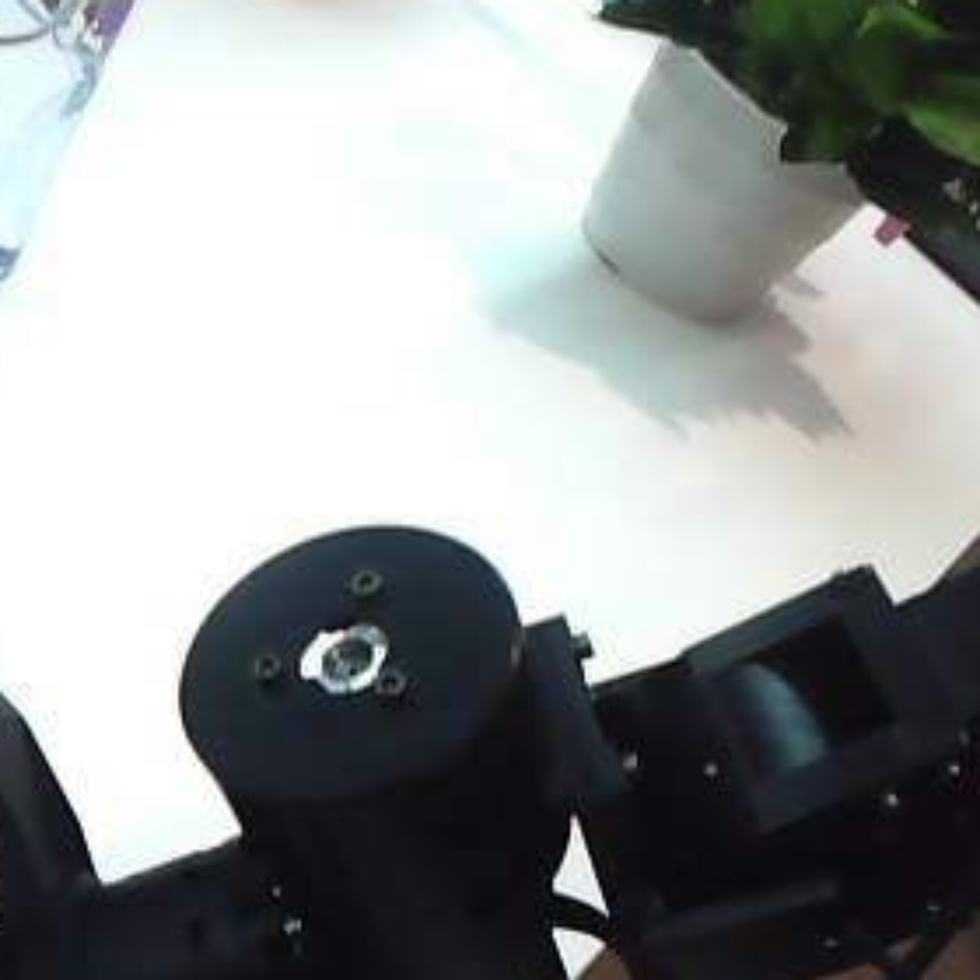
**A vertical line starts at the photo's centre and slides sideways. To cross the white pot at <698, 215> before reaching a side edge, which way should it slide, right or left?**
right

**Pushing the white pot at <698, 215> leftward: does that bring it nearer the image centre?**
yes

